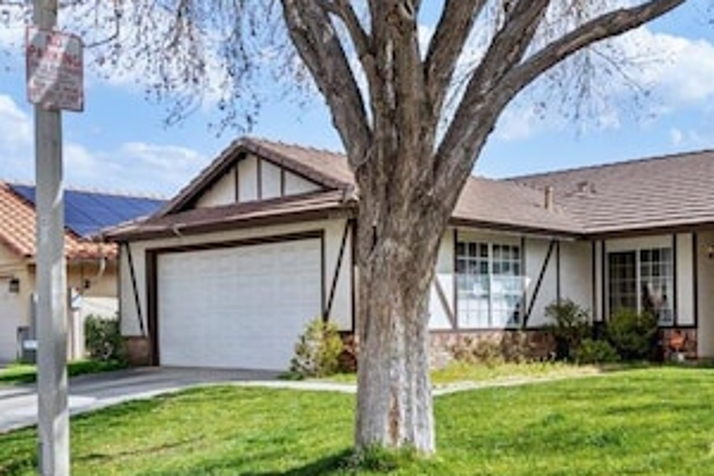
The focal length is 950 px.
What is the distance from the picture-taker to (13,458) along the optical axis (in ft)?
31.5

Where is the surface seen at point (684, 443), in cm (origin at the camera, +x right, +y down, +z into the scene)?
(270, 170, 756)

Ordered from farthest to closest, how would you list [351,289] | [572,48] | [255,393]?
[351,289] > [255,393] > [572,48]

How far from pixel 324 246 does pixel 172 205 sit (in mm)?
4623

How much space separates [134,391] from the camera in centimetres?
1503

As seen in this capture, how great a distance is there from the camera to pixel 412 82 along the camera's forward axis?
7.38 metres

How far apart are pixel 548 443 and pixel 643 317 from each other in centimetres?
1105

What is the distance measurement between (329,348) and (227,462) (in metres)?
7.40

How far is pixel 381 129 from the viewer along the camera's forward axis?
25.0ft

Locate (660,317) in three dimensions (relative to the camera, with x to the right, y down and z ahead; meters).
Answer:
(6.09, 1.60, 18.53)

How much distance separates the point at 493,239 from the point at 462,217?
62.5 inches

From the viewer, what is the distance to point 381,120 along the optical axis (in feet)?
25.0

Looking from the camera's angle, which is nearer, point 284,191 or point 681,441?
point 681,441

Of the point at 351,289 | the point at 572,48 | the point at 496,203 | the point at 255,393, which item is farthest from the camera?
the point at 496,203

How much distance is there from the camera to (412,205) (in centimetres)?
748

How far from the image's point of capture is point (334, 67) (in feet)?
26.1

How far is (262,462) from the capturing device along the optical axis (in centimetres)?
824

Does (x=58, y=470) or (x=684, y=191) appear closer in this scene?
(x=58, y=470)

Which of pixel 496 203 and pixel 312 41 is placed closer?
pixel 312 41

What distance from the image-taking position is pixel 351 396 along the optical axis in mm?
12285

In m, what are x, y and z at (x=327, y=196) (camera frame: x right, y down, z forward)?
(-0.48, -0.71, 16.65)

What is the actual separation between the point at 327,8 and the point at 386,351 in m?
2.81

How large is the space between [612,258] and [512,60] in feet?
43.0
